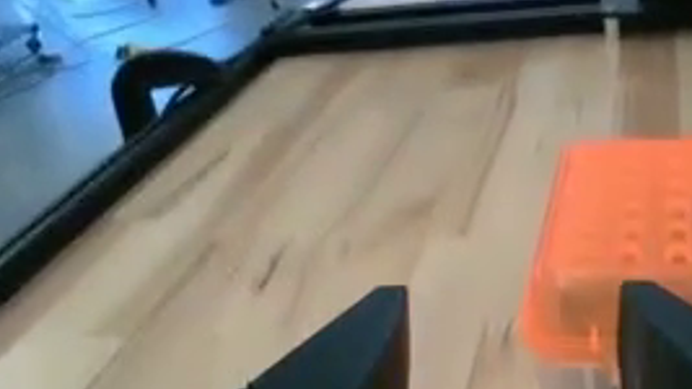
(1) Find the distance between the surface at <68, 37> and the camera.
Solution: roughly 399.3 cm
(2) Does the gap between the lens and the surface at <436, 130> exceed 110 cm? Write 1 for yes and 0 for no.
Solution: 0
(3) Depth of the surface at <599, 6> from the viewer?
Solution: roughly 68.3 cm
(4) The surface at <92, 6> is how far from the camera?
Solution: roughly 432.1 cm
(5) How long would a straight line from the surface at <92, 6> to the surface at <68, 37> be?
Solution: roughly 39.3 cm
